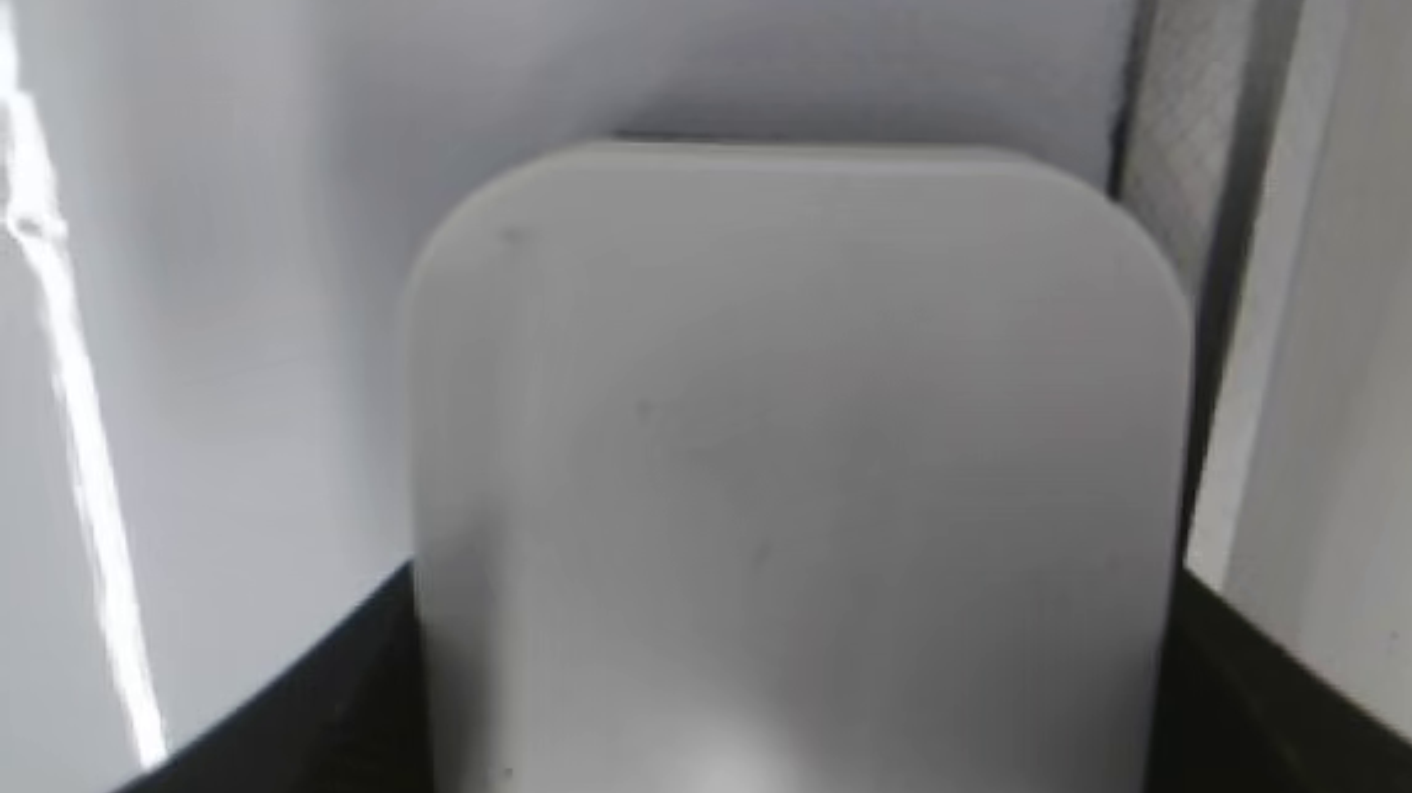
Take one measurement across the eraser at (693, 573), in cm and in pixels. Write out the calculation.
Real span ~ 6.3 cm
Edge pixels: (417, 573), (1171, 573)
Apparent span = 1171 - 417 = 754 px
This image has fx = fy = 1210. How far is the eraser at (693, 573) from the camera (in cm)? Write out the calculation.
Depth = focal length * real span / apparent span = 1210 * 6.3 / 754 = 10.1 cm
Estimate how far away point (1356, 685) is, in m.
0.144
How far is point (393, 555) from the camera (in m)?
0.135
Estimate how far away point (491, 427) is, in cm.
10.2
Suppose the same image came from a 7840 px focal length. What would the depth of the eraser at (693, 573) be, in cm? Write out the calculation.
Depth = focal length * real span / apparent span = 7840 * 6.3 / 754 = 65.5 cm
